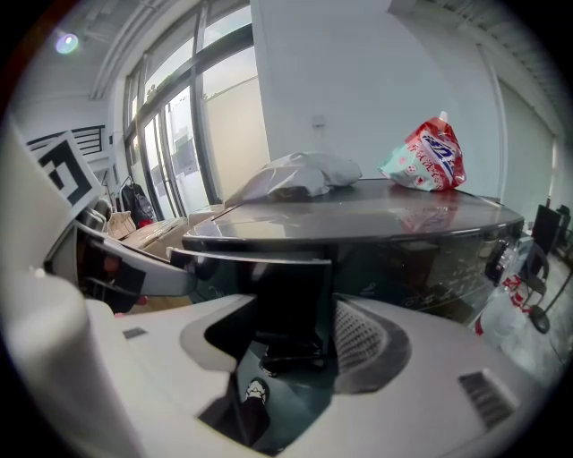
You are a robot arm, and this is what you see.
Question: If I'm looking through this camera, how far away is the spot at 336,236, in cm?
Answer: The spot at 336,236 sits about 10.6 centimetres away.

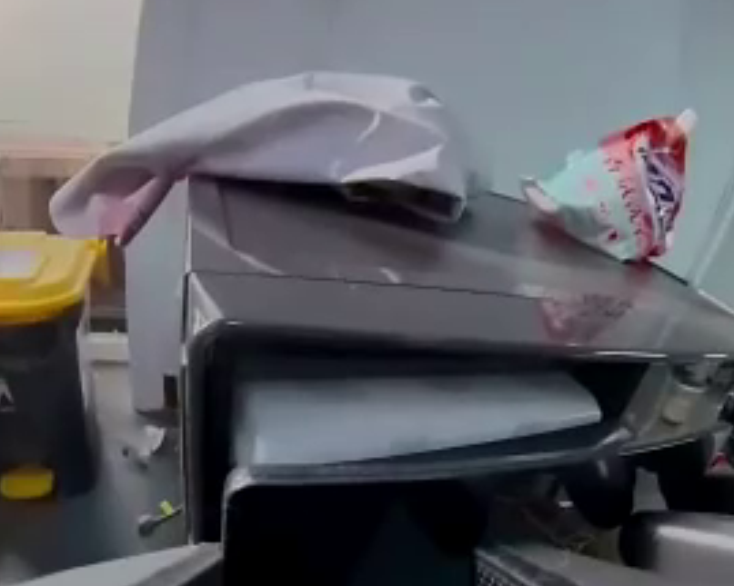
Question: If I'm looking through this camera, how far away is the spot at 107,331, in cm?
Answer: The spot at 107,331 sits about 123.6 centimetres away.

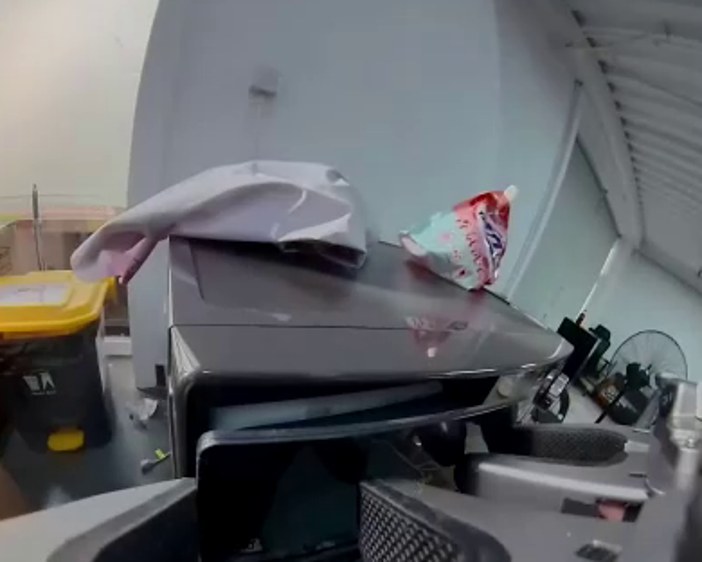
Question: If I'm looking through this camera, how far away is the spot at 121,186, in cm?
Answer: The spot at 121,186 sits about 86.6 centimetres away.

